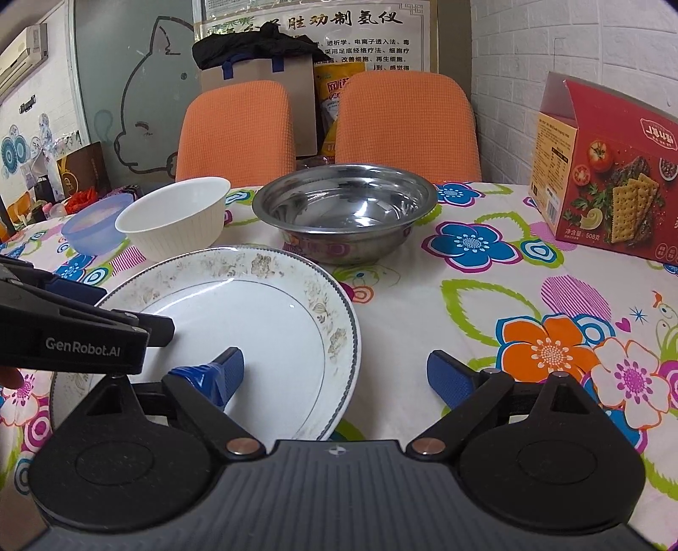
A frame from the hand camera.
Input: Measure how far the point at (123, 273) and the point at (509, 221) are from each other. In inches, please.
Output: Approximately 15.0 inches
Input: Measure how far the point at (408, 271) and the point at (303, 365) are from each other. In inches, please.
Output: Approximately 4.3 inches
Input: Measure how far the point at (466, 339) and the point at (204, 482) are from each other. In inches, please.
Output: Approximately 6.3 inches
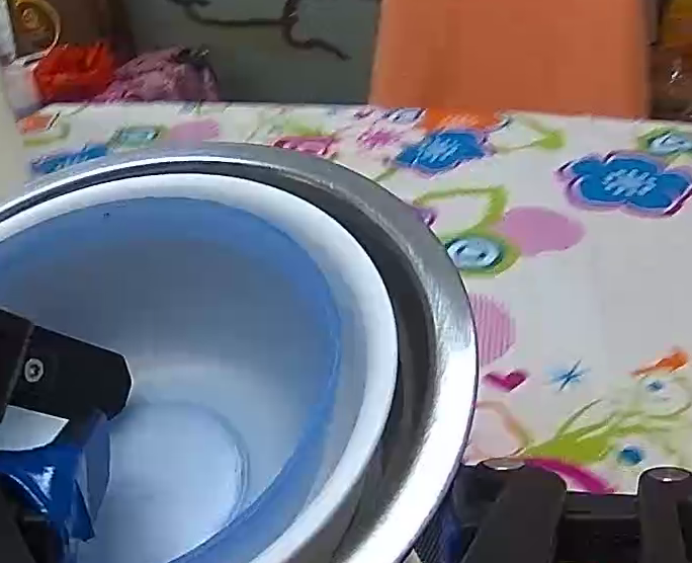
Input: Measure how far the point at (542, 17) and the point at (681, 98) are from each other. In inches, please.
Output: Approximately 13.3 inches
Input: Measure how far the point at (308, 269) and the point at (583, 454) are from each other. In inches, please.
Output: Approximately 7.3 inches
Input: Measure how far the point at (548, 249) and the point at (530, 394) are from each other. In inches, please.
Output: Approximately 4.4 inches
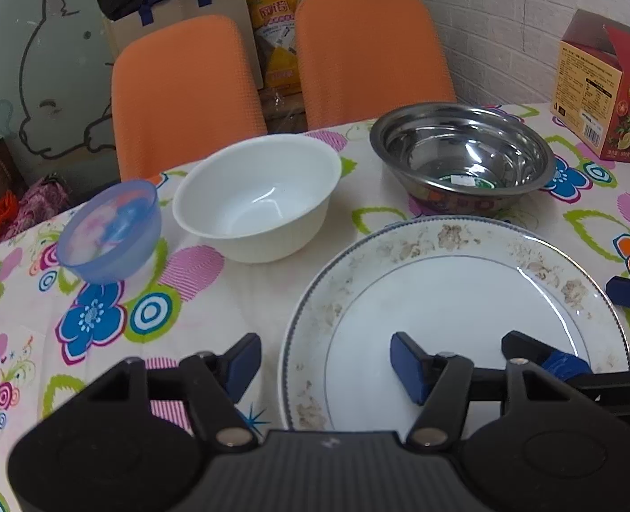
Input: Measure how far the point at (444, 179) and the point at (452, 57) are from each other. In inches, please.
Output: Approximately 34.8 inches
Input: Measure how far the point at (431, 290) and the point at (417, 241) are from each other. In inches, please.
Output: Approximately 1.2 inches
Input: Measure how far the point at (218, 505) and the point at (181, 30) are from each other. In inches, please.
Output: Approximately 31.6 inches
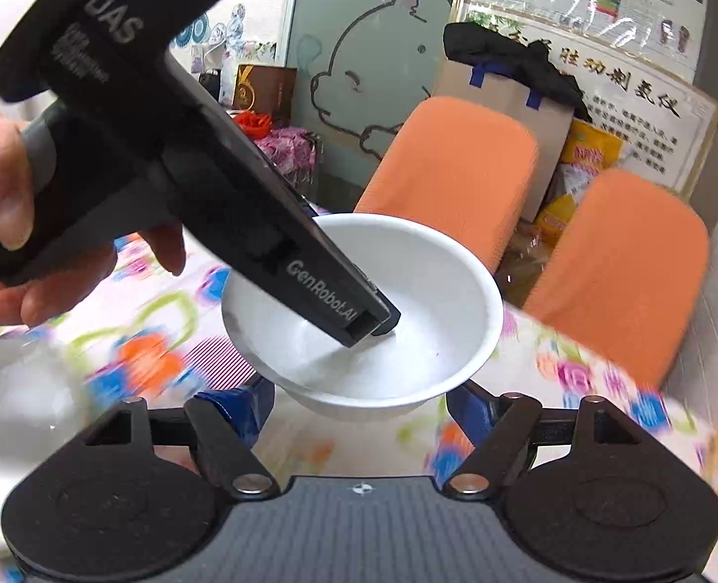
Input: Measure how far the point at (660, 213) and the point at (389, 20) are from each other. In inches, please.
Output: Approximately 47.0 inches
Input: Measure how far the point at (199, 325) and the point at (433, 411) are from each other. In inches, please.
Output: Approximately 8.3 inches
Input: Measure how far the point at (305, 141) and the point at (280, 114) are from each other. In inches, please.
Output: Approximately 10.0 inches
